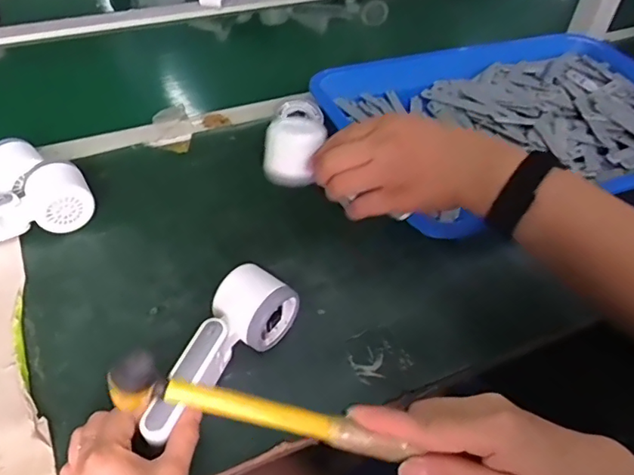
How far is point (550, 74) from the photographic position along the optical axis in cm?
81.3

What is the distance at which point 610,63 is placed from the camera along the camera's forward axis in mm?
825

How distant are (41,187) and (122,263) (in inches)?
4.26

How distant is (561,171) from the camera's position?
432mm

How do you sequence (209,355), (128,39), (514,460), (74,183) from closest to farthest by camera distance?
1. (514,460)
2. (209,355)
3. (74,183)
4. (128,39)

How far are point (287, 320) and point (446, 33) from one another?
3.437 feet

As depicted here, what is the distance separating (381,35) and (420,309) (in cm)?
102.4

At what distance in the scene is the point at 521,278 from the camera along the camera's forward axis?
53.3 centimetres

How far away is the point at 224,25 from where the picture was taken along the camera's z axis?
3.182 ft

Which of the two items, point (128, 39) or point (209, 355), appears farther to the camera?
point (128, 39)

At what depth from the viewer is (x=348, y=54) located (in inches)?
46.41

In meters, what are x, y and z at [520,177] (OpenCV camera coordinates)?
(0.167, -0.049, 0.465)

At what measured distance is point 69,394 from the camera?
415mm

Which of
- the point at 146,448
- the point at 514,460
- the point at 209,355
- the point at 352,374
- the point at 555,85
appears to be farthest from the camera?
the point at 555,85

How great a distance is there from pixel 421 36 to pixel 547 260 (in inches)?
39.24

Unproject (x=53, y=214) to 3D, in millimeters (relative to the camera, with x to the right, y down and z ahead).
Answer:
(-261, -22, 514)

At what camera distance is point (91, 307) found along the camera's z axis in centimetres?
47.7

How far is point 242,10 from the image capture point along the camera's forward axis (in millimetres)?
957

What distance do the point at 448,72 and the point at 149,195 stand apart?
19.94 inches

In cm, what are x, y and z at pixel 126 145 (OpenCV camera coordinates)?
(-23.5, -11.3, 64.7)

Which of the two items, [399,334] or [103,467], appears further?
[399,334]

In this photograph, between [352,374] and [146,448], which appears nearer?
[146,448]

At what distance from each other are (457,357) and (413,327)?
0.044m
